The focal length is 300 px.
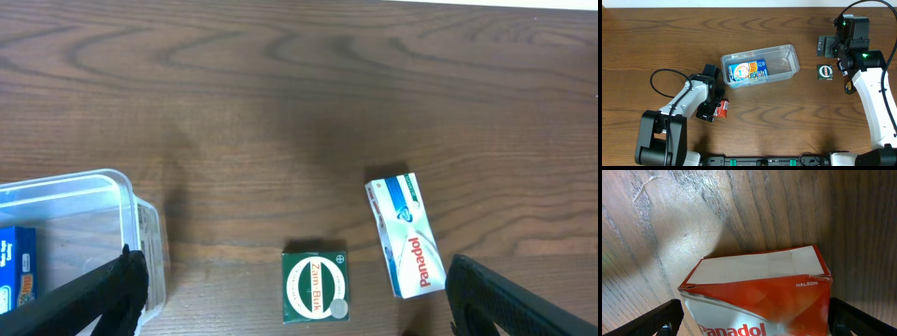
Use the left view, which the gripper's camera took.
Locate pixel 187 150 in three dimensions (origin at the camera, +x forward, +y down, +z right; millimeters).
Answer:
(338, -18, -121)

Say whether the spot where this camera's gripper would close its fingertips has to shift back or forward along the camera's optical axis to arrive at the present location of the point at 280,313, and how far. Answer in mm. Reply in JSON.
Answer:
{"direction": "forward", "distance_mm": 207}

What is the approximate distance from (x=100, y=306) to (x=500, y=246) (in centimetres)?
39.1

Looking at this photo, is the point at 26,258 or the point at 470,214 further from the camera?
the point at 470,214

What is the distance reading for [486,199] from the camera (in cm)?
35.5

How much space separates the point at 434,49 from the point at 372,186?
22.6 cm

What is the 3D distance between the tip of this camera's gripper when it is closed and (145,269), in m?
0.05

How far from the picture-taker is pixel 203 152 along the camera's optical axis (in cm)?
33.9

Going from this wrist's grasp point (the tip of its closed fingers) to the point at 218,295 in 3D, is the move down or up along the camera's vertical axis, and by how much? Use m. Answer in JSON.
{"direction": "down", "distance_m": 0.093}

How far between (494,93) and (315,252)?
1.051 feet

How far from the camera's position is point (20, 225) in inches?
11.85

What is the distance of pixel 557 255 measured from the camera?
34.5cm

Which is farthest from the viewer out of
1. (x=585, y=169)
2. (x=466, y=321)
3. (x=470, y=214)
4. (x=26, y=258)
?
(x=585, y=169)

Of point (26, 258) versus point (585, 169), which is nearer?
point (26, 258)

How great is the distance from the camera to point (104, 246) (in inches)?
11.91

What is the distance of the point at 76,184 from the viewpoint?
225 millimetres

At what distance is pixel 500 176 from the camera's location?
36.5cm

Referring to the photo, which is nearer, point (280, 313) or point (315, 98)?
point (280, 313)

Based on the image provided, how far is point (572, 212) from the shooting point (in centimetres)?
36.1

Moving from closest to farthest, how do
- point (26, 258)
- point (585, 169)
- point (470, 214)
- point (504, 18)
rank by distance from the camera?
point (26, 258) < point (470, 214) < point (585, 169) < point (504, 18)

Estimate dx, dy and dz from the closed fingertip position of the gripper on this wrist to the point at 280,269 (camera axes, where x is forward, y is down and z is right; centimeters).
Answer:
(21.8, 7.2, -1.6)

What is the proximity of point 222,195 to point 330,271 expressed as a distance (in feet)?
0.45

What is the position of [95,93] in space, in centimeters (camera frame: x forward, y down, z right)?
(34.6, -8.5, -23.1)

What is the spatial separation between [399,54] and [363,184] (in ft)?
0.61

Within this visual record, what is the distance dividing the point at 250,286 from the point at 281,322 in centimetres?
4.7

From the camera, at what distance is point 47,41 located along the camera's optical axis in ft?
1.17

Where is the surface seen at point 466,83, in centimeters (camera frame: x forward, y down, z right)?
(39.7, -11.0, 22.5)
